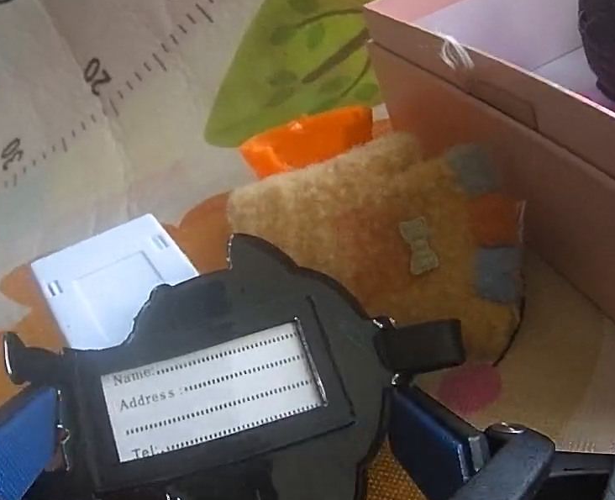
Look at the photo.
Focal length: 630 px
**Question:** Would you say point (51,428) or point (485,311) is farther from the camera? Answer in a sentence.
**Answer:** My answer is point (485,311).

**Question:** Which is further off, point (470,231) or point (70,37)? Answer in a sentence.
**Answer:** I'd go with point (70,37).

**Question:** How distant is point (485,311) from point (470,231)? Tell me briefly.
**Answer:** 2.5 centimeters or so.

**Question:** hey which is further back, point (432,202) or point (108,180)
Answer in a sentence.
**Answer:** Point (108,180) is the more distant one.

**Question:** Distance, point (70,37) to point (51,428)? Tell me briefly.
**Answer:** Looks like 43.0 centimeters.

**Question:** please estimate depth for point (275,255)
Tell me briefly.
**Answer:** 18.6 centimeters.

